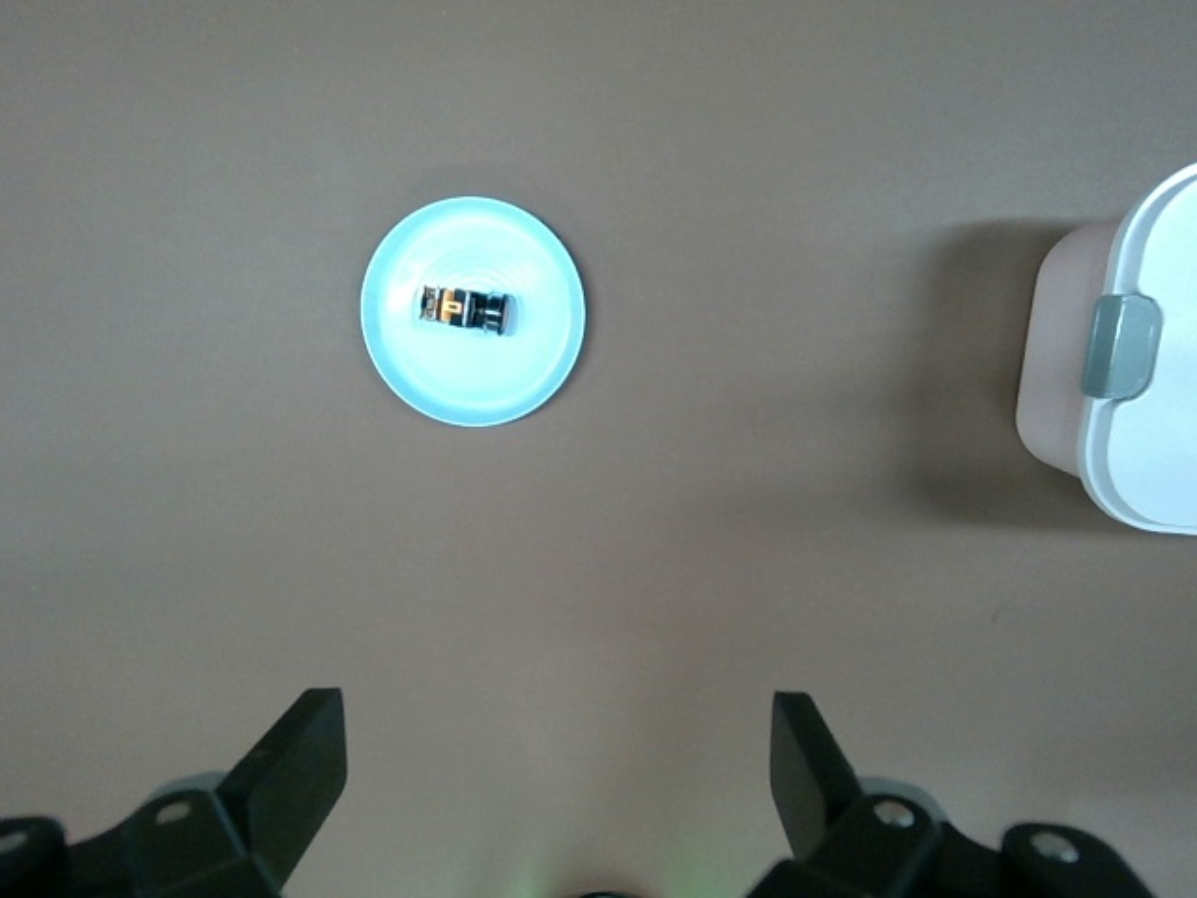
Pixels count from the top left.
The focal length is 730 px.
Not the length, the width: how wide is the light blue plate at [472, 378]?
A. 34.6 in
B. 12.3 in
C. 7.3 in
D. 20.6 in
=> C.
